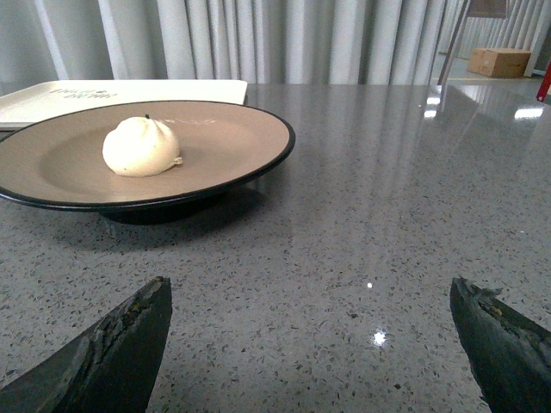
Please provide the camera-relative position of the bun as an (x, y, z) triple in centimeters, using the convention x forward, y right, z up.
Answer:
(24.8, -9.7, 4.6)
